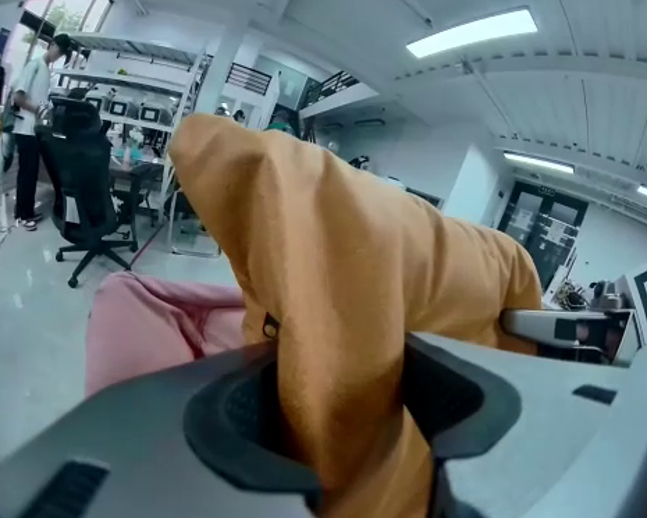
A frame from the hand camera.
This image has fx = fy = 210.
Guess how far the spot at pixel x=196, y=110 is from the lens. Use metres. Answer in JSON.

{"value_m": 2.022}

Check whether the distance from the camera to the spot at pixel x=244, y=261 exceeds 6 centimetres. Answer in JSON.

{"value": true}

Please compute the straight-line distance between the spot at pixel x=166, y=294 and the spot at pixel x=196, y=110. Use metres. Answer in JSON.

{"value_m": 2.886}

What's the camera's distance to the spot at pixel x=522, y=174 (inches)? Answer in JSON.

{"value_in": 126.4}

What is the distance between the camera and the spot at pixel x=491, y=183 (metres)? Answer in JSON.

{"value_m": 3.266}

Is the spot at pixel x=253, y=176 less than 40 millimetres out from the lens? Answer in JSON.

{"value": false}

